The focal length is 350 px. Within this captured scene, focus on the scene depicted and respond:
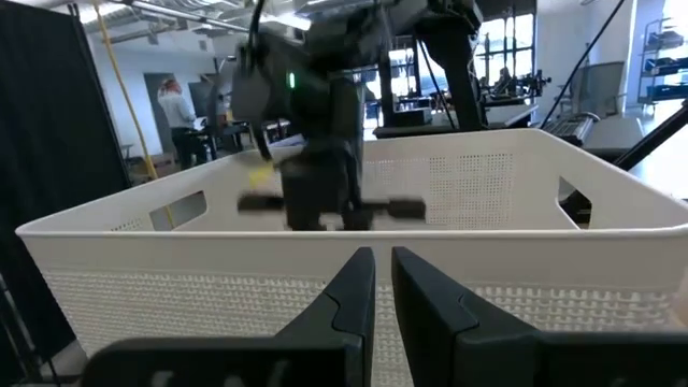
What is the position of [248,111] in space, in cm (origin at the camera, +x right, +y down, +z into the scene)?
(-8.0, -7.0, 28.3)

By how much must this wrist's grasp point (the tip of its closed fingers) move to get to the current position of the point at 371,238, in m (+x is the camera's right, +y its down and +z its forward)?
(0.000, -0.001, 0.040)

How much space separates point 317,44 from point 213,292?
223 mm

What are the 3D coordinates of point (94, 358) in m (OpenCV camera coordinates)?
(-0.026, 0.017, 0.036)

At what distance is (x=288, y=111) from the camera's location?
28.3cm

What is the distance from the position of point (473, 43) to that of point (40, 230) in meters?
0.548

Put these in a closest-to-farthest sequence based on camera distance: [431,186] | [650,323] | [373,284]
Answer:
[373,284] < [650,323] < [431,186]

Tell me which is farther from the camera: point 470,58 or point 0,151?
point 0,151

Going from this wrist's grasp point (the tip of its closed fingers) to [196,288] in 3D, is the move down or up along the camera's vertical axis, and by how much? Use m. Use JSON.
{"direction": "down", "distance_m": 0.031}

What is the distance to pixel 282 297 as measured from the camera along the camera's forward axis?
0.178 meters

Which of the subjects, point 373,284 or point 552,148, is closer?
point 373,284

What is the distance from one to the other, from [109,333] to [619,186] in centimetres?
31.4

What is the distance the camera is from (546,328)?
14.6 centimetres

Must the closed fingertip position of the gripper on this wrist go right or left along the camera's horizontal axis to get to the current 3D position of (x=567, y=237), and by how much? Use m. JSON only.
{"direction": "right", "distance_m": 0.072}

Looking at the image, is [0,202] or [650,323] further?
[0,202]

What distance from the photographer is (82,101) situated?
1.812 metres

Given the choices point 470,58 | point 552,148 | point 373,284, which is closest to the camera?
point 373,284

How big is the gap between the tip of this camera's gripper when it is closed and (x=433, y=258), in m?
0.046

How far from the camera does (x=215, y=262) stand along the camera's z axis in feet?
0.589

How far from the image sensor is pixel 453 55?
0.529 meters

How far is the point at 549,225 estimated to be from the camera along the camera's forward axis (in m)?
0.311

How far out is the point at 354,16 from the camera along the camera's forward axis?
12.18 inches

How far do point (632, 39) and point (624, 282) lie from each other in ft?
16.105

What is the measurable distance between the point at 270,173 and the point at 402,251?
14.47 inches

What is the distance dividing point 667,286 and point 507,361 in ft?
0.429

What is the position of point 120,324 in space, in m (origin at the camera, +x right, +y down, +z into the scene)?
(-0.141, 0.080, 0.215)

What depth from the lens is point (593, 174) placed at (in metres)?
0.213
